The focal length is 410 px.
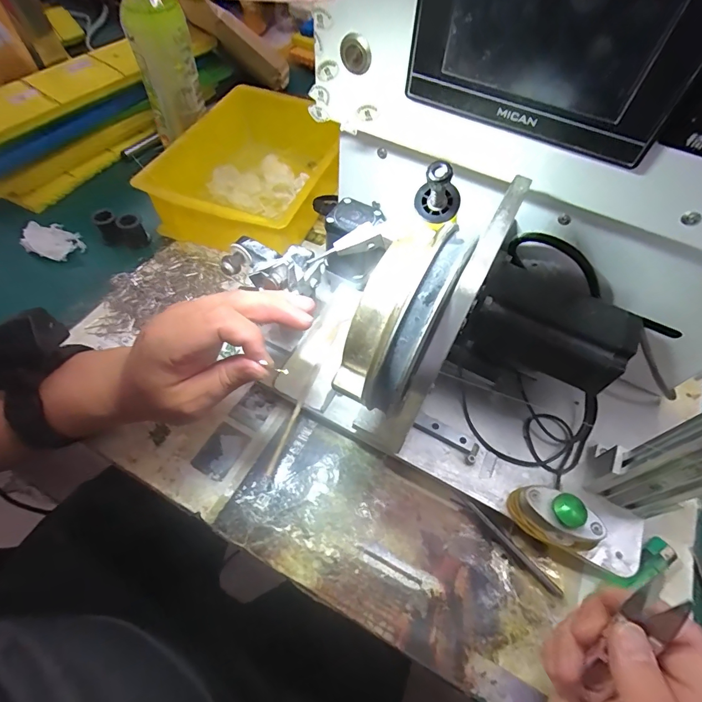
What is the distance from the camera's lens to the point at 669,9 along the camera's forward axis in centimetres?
16.9

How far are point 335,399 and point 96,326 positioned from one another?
0.254m

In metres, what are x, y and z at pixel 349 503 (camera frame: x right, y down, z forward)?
(-0.001, 0.124, 0.331)

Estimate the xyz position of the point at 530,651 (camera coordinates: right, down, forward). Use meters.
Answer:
(0.123, 0.207, 0.279)

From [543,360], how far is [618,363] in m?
0.051

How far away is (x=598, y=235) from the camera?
0.971 feet

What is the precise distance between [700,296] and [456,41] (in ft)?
0.813

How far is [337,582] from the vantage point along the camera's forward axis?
11.83 inches

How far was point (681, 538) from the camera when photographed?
0.331m

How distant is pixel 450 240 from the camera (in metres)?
0.212

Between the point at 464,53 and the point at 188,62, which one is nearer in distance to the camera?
the point at 464,53

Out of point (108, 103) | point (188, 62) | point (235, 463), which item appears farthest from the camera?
point (108, 103)

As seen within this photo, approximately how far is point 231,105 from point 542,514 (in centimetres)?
55.8

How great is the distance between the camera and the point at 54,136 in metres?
0.481

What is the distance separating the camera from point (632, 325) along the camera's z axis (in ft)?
0.948

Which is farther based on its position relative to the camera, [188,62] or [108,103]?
[108,103]

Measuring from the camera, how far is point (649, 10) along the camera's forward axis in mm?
172

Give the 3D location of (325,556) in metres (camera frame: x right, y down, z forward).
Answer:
(-0.019, 0.157, 0.308)

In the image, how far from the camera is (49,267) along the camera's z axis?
1.496 feet

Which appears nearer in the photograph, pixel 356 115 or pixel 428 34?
pixel 428 34

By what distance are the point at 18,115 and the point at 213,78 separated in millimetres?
276

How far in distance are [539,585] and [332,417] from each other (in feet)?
0.667

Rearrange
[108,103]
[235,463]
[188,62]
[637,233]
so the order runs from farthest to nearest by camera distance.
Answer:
[108,103], [188,62], [235,463], [637,233]
